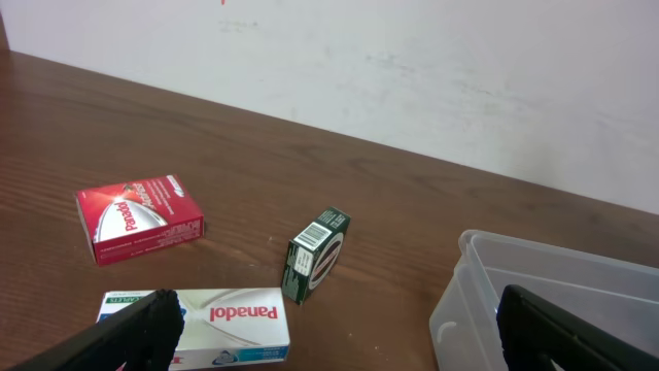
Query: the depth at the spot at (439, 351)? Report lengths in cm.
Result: roughly 27.0 centimeters
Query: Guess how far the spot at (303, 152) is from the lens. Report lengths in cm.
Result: roughly 52.0 centimeters
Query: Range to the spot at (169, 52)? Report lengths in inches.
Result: roughly 21.8 inches
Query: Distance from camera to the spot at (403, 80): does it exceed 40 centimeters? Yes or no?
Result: yes
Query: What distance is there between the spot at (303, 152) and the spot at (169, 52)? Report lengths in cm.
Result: roughly 28.5 centimeters
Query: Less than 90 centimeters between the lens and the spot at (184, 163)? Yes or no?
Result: yes
